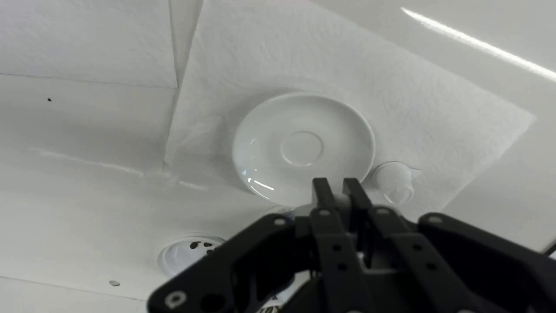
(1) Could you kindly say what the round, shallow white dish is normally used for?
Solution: Holding a cup or serving food
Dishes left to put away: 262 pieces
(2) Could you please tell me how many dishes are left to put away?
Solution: 262 pieces
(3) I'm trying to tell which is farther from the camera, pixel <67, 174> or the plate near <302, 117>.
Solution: pixel <67, 174>
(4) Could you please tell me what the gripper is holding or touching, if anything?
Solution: There is something pale around the gripper's fingers, but it isn't clear whether they are holding or touching it.
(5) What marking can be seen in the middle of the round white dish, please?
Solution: A circular ring
